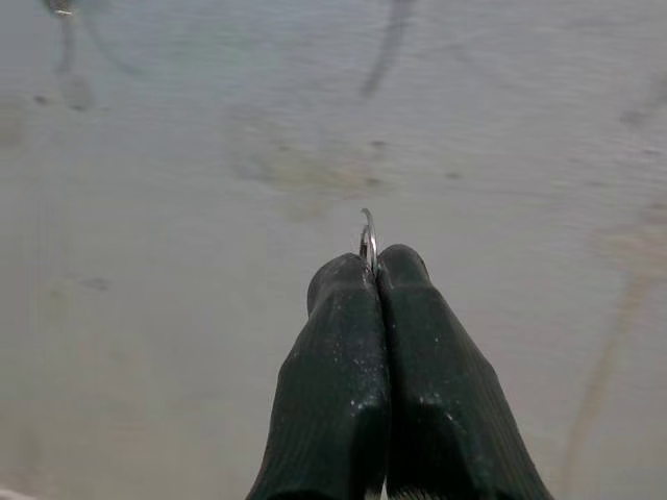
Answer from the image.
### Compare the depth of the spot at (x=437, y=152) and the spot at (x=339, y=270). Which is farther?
The spot at (x=437, y=152)

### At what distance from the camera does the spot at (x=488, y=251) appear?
About 9.7 inches

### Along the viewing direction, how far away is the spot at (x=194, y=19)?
About 9.1 inches

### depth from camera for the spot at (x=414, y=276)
About 3.2 inches

